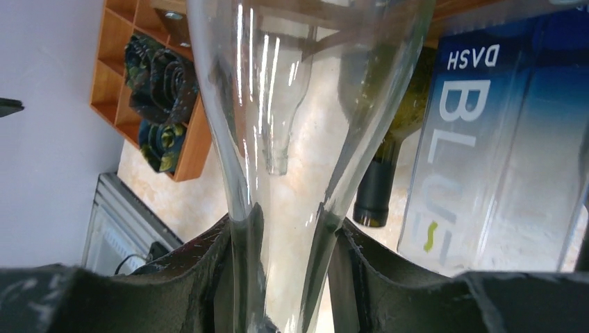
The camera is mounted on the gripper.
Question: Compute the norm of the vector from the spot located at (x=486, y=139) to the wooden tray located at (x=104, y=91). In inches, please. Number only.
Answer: 23.7

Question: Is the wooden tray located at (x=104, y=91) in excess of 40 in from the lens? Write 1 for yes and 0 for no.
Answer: 0

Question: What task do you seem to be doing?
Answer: You seem to be picking up or placing a clear, bottle-like object near other bottles and a wooden structure.

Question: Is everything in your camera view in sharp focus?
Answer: No, the image is somewhat soft and blurry, especially around the gripper at the bottom edge.

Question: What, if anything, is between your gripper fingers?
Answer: A clear, see-through object that looks like a bottle or glass vessel is between the dark fingers.

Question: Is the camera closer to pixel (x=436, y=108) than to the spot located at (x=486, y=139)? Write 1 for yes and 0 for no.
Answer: 0

